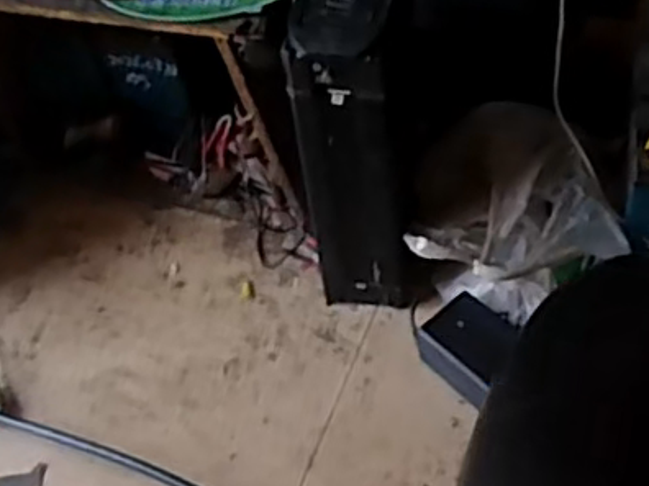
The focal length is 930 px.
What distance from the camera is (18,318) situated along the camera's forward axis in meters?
1.06

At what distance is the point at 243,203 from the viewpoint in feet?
3.66

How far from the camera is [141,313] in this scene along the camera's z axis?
1055 mm

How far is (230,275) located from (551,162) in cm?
38.5

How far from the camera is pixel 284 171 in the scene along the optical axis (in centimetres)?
102.3

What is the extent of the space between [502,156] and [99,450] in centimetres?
49.5

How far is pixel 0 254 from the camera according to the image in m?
1.12

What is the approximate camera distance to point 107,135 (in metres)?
1.16

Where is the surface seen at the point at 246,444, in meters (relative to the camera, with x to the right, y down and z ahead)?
(-0.073, 0.196, 0.929)

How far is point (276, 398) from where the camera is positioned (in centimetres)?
96.2

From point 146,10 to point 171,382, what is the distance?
38.3 cm

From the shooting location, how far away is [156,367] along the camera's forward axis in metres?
1.01

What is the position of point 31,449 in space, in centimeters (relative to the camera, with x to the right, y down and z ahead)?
(-28.6, 20.3, 95.9)

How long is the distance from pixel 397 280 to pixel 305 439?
185 millimetres

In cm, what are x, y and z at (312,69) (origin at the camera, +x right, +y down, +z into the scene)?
(-0.8, -14.5, 76.5)

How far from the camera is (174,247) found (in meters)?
1.10

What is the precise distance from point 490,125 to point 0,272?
589 mm

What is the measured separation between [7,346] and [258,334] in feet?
0.89
